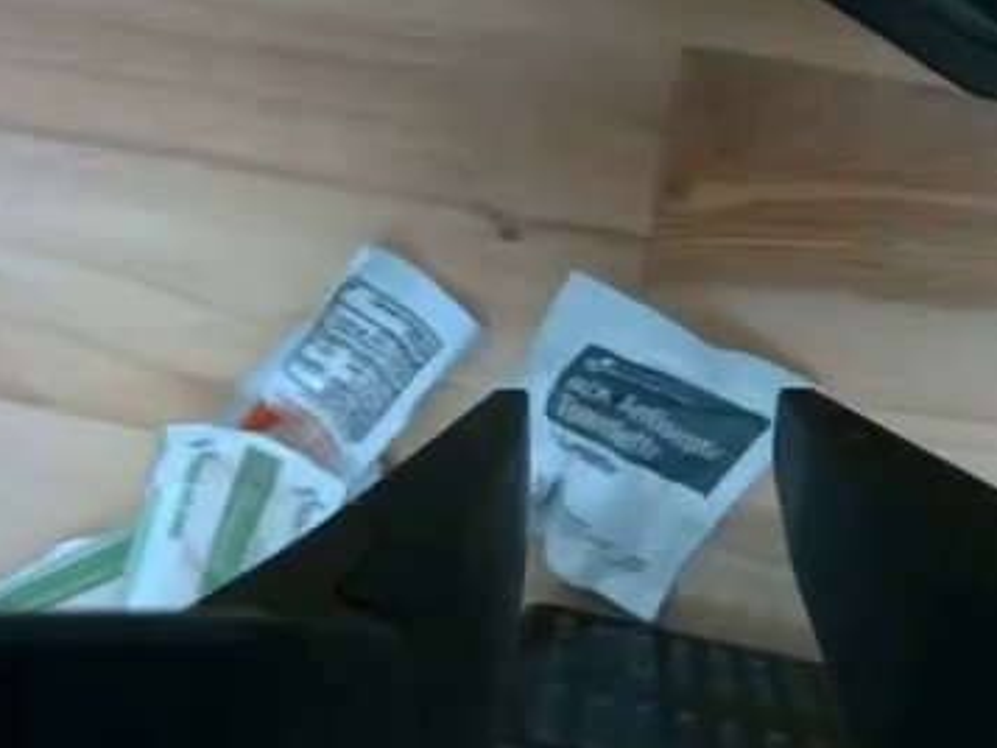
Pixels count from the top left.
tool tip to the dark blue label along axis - 4.6 centimeters
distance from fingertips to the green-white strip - 10.1 centimeters
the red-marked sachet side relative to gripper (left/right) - left
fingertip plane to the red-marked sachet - 5.2 centimeters
